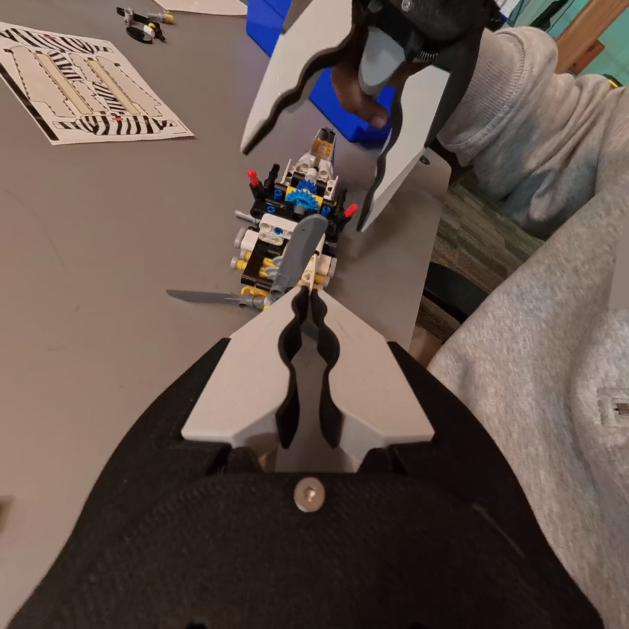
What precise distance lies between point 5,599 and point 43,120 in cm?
26.8

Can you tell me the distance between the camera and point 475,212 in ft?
8.157

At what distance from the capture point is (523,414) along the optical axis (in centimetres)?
19.9

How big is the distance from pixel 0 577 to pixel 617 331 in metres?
0.319

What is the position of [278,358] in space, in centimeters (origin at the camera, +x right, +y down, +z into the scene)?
(-1.2, 1.4, 8.7)

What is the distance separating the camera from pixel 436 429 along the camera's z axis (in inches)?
2.60

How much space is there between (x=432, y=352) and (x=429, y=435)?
1.067ft

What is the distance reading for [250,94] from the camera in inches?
13.03

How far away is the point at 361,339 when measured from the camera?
9.5 centimetres

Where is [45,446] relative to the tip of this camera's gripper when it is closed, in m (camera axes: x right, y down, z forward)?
(-0.113, 0.070, -0.042)

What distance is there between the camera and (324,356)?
0.113m

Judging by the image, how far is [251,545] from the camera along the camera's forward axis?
0.044m

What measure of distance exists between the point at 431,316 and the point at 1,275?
1.488 meters

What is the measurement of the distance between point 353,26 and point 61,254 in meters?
0.210

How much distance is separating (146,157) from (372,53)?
0.599 feet

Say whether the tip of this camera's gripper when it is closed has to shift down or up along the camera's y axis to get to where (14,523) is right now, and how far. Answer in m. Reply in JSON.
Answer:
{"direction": "down", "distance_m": 0.092}

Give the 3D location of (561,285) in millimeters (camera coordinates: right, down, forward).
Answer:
(212, -25, 227)

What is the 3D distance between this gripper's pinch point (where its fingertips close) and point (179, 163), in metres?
0.175

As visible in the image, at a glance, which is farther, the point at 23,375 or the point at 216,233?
the point at 216,233

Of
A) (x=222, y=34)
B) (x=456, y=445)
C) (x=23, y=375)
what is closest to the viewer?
(x=456, y=445)

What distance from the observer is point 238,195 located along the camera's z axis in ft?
0.765

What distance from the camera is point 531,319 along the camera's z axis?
0.766ft

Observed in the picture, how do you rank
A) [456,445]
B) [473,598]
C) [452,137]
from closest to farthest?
[473,598] < [456,445] < [452,137]

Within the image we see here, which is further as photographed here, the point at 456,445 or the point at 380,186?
the point at 380,186

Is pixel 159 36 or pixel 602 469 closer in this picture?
pixel 602 469

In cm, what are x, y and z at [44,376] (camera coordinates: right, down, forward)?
(-12.4, 2.9, 12.1)

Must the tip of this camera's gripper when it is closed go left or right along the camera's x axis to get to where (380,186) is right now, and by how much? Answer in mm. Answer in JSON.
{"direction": "right", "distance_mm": 44}
